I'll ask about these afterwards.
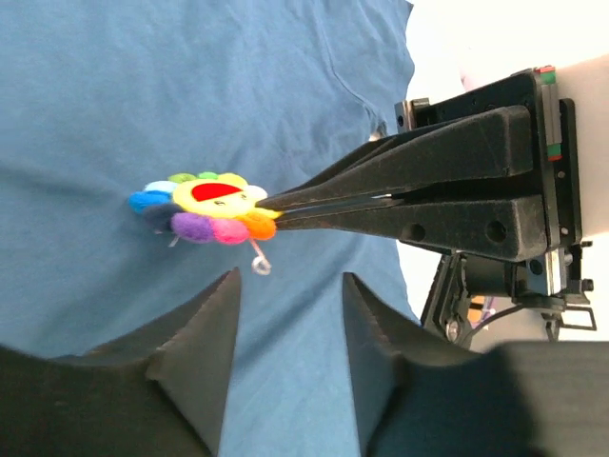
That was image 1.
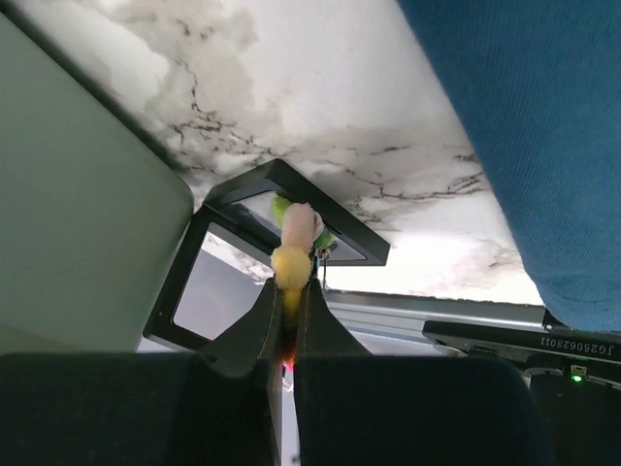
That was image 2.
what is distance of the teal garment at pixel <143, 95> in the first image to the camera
Approximately 20.9 cm.
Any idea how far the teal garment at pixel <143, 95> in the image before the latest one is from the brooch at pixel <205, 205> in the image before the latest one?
approx 9.1 cm
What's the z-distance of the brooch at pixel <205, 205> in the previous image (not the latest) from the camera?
Approximately 16.6 cm.
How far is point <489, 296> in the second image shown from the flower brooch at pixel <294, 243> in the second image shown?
approx 11.1 cm
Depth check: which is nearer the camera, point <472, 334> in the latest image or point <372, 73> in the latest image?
Point <372, 73> in the latest image is nearer.
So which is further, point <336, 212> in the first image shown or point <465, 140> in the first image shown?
Point <336, 212> in the first image shown is the farther one.
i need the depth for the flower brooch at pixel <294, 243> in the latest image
It's 13.1 cm away.
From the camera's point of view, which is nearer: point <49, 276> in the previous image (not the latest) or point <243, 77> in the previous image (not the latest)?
Point <49, 276> in the previous image (not the latest) is the nearer one.
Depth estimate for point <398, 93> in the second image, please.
Close to 9.3 cm.
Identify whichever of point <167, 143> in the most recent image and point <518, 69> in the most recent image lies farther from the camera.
Point <167, 143> in the most recent image, I'd say.
